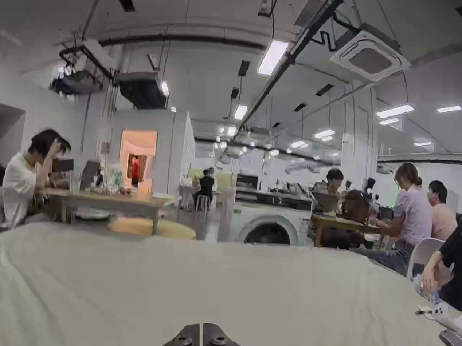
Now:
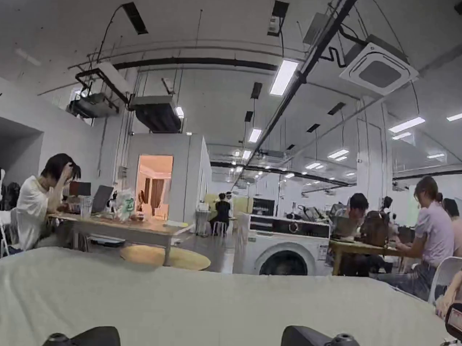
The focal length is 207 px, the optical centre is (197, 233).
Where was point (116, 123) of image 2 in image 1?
[100, 99]
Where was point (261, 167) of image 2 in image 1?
[245, 143]
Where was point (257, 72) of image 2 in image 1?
[245, 51]
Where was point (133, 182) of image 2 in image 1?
[117, 158]
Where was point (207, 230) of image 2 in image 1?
[190, 205]
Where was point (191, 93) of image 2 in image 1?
[176, 69]
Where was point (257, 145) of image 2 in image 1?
[242, 122]
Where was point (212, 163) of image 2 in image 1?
[196, 139]
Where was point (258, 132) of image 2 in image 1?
[243, 109]
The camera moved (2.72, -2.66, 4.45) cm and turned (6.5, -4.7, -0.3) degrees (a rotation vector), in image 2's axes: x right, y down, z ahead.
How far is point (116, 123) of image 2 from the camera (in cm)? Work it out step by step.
Match in image 1: (100, 99)
Lens distortion: too large to triangulate
Estimated depth ~ 534.6 cm
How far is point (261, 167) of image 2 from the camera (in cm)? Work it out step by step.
Match in image 1: (245, 143)
Lens distortion: too large to triangulate
Estimated depth ~ 753.0 cm
